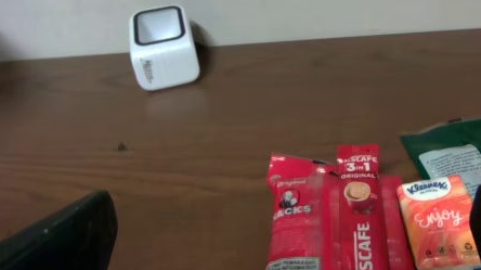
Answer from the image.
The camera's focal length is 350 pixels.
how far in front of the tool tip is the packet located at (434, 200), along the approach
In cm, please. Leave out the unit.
13.2
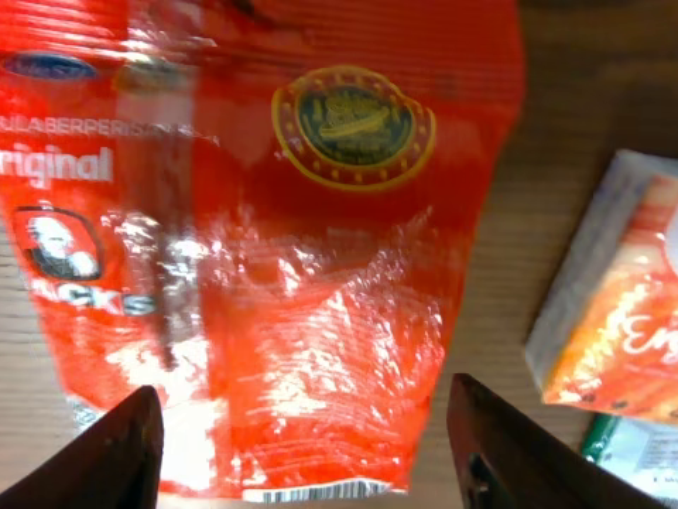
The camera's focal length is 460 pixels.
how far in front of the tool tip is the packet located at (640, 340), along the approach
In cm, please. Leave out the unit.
2.8
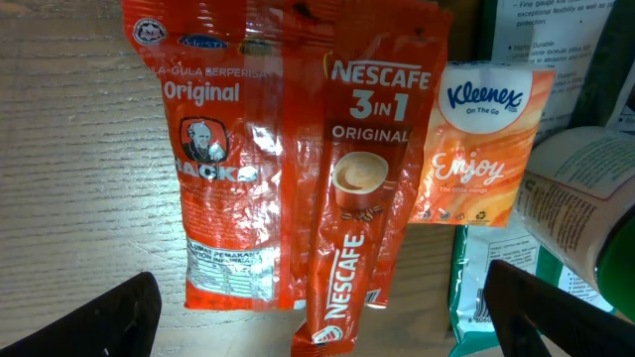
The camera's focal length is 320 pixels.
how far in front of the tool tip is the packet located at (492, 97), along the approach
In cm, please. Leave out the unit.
5.8
